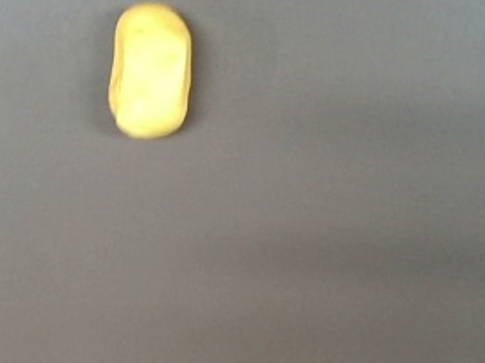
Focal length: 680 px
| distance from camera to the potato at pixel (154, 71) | 18.2in |
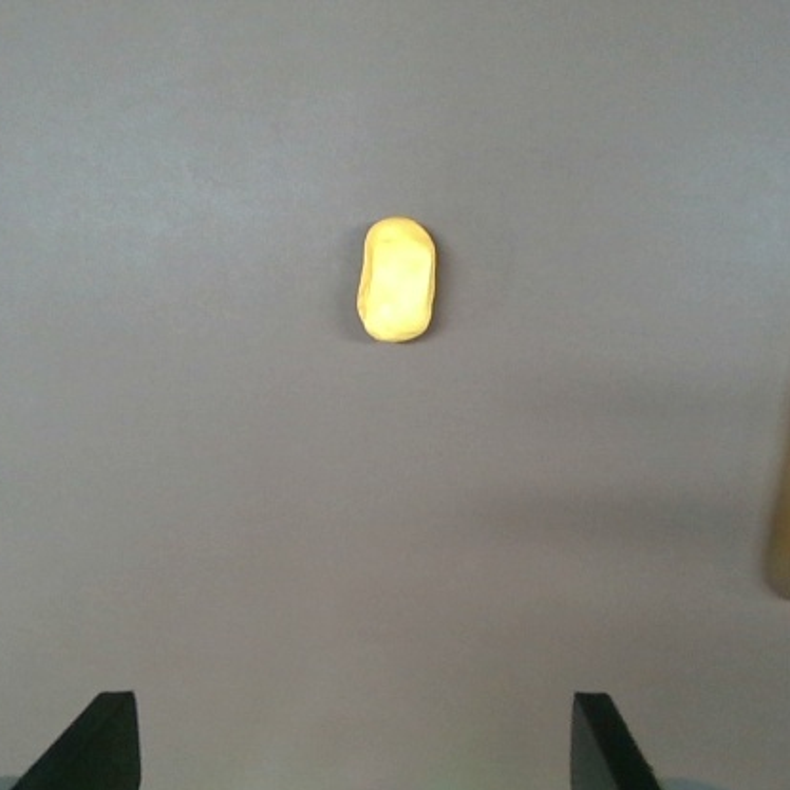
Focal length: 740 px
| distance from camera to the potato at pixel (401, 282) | 21.4in |
